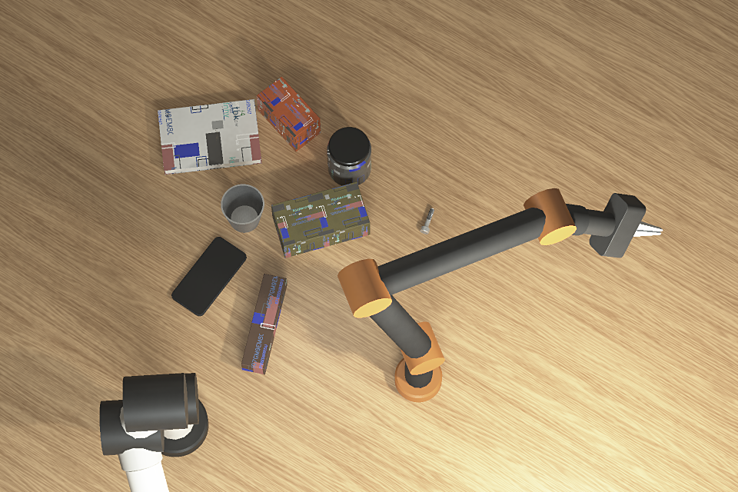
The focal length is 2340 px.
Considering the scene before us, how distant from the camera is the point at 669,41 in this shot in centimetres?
485.6

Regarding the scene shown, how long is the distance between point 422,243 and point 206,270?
43.6 centimetres

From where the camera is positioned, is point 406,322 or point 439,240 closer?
point 406,322

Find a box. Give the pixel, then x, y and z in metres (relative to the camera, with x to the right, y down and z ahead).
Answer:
[264,324], at (-0.206, 0.153, 4.594)

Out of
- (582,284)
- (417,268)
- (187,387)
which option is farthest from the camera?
(582,284)

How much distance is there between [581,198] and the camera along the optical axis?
4.729 meters

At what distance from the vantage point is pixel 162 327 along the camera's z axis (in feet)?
15.194

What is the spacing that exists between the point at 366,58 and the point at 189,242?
0.542 metres

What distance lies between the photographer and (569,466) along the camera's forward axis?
14.854ft

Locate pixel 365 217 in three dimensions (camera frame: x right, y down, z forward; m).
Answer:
(-0.007, -0.056, 4.644)

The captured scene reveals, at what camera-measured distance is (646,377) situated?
4.592 metres

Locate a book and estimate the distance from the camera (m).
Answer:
[209, 137], 4.756 m

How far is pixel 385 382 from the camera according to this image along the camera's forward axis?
4.589 m

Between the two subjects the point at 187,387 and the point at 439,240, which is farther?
the point at 439,240

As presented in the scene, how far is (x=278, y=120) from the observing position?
4.714 metres

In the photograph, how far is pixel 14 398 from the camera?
4.578 metres

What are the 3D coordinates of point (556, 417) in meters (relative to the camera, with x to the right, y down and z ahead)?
(0.367, 0.334, 4.563)

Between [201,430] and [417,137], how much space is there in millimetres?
762

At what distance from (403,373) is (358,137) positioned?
1.576ft
